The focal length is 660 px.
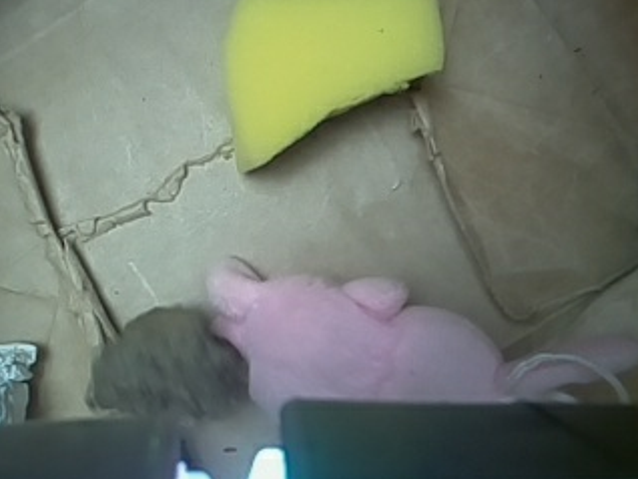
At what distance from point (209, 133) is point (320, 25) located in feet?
0.165

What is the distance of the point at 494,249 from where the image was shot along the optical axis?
196 millimetres

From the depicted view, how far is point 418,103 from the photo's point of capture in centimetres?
19.3

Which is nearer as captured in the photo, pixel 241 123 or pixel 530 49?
pixel 241 123

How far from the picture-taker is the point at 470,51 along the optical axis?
19.6 centimetres

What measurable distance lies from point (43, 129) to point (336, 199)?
0.294 ft

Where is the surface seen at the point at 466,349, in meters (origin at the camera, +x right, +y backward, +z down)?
(0.036, -0.170, 0.027)

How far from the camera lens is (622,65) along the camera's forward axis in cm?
19.6

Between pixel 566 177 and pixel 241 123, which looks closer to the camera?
pixel 241 123

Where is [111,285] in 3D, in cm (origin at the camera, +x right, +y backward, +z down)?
(-6.1, -19.1, 1.4)

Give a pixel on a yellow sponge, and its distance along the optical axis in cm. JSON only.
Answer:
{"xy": [332, 53], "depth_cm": 15.9}

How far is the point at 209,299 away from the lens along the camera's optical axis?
0.629 feet

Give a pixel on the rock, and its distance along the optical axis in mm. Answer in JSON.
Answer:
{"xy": [167, 361], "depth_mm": 170}

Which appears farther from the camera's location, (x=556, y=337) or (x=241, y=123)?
(x=556, y=337)

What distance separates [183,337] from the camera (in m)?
0.173

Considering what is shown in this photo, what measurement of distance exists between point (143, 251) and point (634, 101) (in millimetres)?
146

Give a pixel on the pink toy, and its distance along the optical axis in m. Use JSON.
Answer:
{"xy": [400, 349], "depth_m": 0.166}

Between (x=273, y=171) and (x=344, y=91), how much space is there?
0.040 meters

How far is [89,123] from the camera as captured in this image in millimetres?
189

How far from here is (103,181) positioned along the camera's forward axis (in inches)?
7.47
